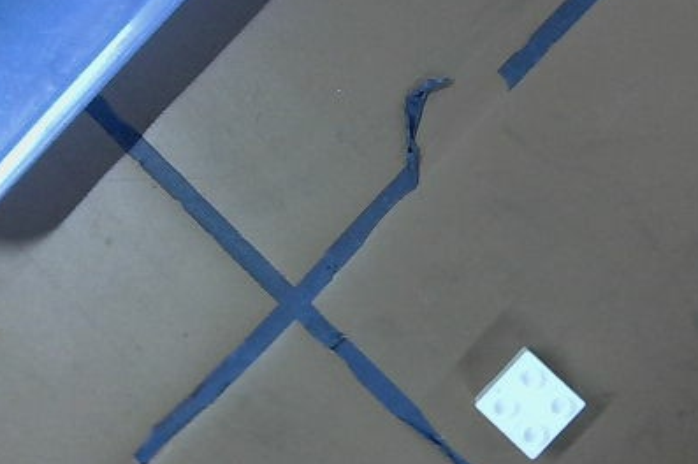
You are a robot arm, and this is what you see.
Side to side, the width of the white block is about 32mm.
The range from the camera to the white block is 336mm.
